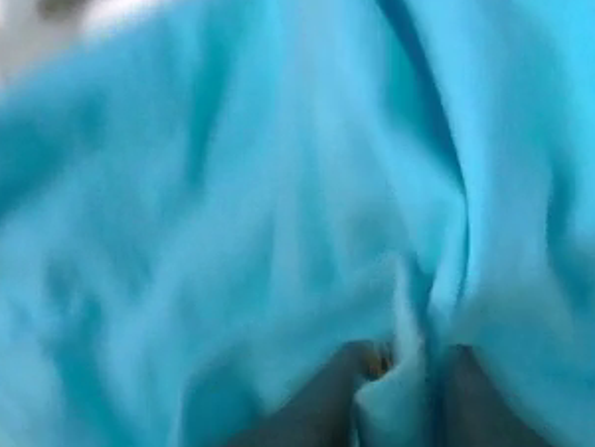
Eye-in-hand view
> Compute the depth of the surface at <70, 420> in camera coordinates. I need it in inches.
The surface at <70, 420> sits about 9.1 in away.
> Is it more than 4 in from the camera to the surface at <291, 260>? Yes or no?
yes
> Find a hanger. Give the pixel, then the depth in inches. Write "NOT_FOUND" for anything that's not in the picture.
NOT_FOUND
